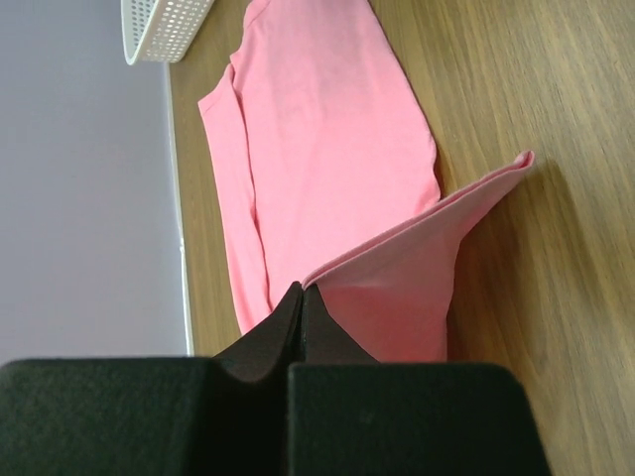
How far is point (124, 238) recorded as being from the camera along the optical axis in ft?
2.301

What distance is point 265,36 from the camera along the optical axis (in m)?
0.476

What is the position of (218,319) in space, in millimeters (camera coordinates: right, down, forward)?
(-158, 118, 601)

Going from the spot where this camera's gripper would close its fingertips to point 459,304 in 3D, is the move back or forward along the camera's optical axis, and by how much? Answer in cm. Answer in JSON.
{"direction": "forward", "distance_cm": 12.4}

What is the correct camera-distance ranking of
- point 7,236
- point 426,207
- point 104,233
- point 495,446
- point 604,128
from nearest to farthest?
point 495,446
point 604,128
point 426,207
point 7,236
point 104,233

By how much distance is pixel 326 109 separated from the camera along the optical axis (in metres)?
0.386

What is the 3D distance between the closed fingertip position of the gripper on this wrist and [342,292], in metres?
0.022

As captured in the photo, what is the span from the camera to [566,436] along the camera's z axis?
22.2 centimetres

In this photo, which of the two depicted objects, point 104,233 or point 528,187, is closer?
point 528,187

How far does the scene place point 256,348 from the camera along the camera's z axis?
0.084 m

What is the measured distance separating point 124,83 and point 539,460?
0.903 m

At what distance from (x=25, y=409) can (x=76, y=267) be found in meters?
0.726

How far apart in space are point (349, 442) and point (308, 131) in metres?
0.404

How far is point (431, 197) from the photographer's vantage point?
0.290m

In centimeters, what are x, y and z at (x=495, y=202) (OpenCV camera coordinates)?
(10.9, -2.5, 24.1)

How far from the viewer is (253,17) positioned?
490mm

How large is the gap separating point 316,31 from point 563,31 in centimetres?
24.8

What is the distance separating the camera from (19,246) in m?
0.604

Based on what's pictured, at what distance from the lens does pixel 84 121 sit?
27.70 inches

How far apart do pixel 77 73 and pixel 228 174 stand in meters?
0.418

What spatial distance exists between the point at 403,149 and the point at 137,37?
663 mm

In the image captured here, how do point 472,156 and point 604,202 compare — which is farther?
point 472,156

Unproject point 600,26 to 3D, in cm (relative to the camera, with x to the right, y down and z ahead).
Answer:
(15.1, -11.7, 20.7)

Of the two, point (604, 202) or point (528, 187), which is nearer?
point (604, 202)

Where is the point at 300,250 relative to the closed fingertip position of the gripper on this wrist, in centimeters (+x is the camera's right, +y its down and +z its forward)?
(-1.6, -0.9, 27.4)

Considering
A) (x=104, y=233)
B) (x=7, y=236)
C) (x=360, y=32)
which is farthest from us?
(x=104, y=233)

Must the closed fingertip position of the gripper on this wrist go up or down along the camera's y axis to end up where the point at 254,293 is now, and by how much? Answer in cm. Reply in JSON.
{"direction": "down", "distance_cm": 4.8}
